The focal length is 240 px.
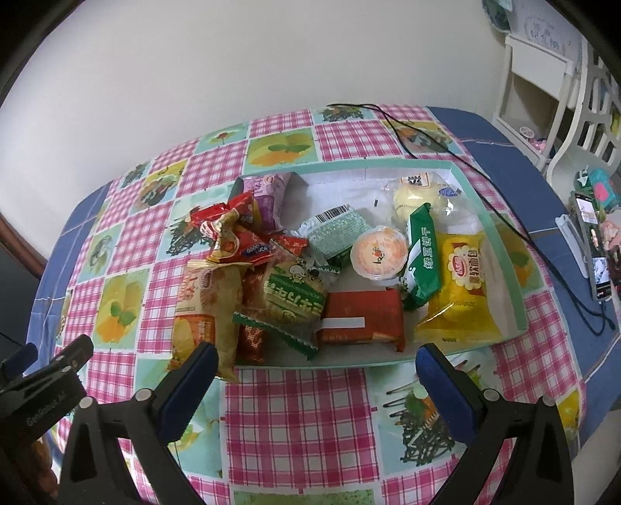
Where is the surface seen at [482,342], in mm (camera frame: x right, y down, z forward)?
(129, 53, 146)

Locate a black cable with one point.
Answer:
[427, 136]

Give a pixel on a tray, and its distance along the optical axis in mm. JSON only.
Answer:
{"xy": [509, 272], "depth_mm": 175}

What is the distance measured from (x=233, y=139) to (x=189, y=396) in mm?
446

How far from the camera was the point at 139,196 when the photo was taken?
0.354 m

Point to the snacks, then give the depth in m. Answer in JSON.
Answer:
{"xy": [295, 288], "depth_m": 0.172}

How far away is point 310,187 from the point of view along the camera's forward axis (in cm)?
28.7

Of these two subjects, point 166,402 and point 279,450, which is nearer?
point 166,402

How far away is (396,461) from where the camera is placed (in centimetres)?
13.2

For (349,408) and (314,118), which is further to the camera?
(314,118)

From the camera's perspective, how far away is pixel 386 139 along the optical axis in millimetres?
325

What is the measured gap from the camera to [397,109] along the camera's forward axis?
379mm

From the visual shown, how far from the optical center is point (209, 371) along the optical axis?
0.300 ft

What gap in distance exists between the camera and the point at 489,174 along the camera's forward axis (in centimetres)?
27.4

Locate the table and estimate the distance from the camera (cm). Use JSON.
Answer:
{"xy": [295, 420], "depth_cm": 16.3}

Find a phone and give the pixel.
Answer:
(592, 249)

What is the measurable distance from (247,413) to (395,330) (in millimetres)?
137

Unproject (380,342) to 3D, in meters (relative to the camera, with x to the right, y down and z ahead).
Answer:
(0.053, 0.056, 0.185)

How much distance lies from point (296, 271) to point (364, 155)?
0.230m

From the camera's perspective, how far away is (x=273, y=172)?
27.3 cm

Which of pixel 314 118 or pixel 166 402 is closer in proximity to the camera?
pixel 166 402

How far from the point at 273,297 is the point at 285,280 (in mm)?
17

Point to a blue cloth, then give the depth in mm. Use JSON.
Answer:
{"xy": [501, 148], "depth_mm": 316}
